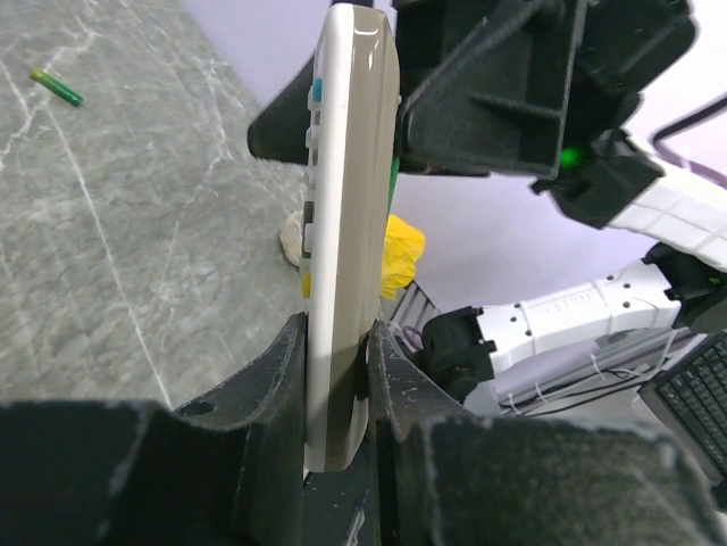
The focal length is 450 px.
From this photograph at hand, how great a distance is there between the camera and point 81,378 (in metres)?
0.30

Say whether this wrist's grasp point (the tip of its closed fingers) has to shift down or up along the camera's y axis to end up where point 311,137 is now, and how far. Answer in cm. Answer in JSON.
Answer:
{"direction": "up", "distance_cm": 5.3}

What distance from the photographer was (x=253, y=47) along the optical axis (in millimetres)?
747

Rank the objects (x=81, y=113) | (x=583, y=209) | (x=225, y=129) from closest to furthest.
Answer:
(x=583, y=209) → (x=81, y=113) → (x=225, y=129)

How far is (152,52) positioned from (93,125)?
0.21m

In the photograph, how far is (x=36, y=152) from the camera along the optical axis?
14.57 inches

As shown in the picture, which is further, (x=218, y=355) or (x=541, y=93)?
(x=218, y=355)

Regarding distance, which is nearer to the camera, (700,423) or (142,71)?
(142,71)

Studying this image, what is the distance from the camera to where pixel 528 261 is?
75.1cm

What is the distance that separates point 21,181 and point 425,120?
0.36 meters

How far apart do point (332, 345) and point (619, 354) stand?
2.526 feet

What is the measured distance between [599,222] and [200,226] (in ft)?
1.24

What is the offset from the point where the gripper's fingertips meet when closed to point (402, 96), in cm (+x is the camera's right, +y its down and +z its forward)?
(2.6, -10.6, 6.9)

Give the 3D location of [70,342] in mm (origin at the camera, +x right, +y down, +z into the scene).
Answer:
(-205, 47, 310)

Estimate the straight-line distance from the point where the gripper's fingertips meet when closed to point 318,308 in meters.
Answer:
0.03

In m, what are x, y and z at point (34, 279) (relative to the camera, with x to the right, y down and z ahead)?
(-0.234, 0.002, 0.314)

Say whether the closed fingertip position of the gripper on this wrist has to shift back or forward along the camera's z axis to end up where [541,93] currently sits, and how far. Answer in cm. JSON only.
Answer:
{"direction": "forward", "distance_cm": 2.6}

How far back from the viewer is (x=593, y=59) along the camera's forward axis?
239 millimetres

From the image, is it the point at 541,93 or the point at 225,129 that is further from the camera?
the point at 225,129

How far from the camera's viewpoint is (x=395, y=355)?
0.357 ft

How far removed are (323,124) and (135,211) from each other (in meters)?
0.37

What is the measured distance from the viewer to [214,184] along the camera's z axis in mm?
531

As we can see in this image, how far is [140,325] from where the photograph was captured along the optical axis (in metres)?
0.36

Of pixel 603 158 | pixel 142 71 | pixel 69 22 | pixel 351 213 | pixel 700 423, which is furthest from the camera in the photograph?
pixel 700 423

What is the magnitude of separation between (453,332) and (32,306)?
384mm

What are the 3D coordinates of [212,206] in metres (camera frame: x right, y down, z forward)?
(-0.170, -0.079, 0.507)

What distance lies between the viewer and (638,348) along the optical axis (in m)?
0.72
